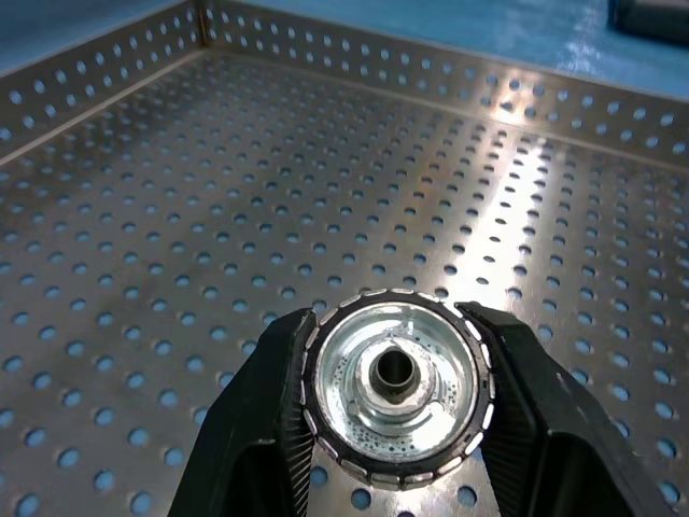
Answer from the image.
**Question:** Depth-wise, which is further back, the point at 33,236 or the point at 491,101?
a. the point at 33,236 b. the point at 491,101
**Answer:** b. the point at 491,101

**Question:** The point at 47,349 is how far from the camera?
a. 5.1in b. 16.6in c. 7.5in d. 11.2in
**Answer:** c. 7.5in

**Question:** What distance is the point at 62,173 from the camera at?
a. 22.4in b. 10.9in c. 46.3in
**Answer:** b. 10.9in

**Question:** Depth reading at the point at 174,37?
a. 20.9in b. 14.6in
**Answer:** b. 14.6in

